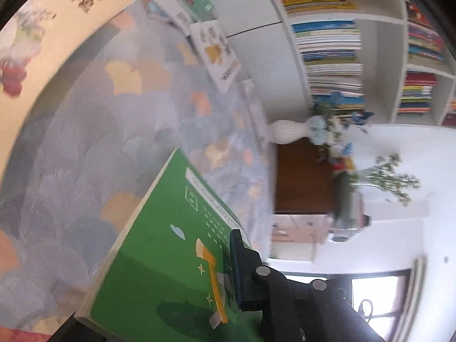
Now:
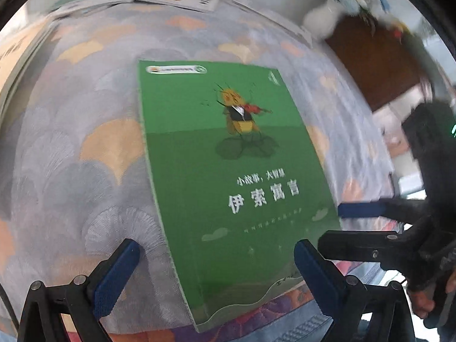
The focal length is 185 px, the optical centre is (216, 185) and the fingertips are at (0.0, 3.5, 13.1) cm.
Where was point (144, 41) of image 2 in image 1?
[169, 112]
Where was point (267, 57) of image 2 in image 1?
[228, 165]
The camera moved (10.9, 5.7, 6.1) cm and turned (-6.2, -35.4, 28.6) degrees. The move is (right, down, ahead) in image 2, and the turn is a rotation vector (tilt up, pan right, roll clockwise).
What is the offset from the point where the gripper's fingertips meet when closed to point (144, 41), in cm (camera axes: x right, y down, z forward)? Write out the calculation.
In image 1: (169, 112)
Lens distortion: too large to triangulate
Estimated depth: about 14.9 cm
Right of the camera: about -8.2 cm
Down from the camera: about -16.3 cm
From the fingertips = (right, down, depth) - fingertips = (-8.2, -16.3, 14.9) - (0.0, 3.5, 13.1) = (-8.2, -19.8, 1.8) cm
If I closed now, would that point be between the fingertips? no
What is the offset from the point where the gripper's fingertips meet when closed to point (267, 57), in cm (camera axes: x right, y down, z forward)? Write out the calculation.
In image 1: (228, 165)
Lens distortion: too large to triangulate
Estimated depth: about 20.9 cm
Right of the camera: about 7.2 cm
Down from the camera: about -18.2 cm
From the fingertips = (right, down, depth) - fingertips = (7.2, -18.2, 20.9) - (0.0, 3.5, 13.1) = (7.2, -21.7, 7.8) cm
If I closed now, would that point be between the fingertips? no
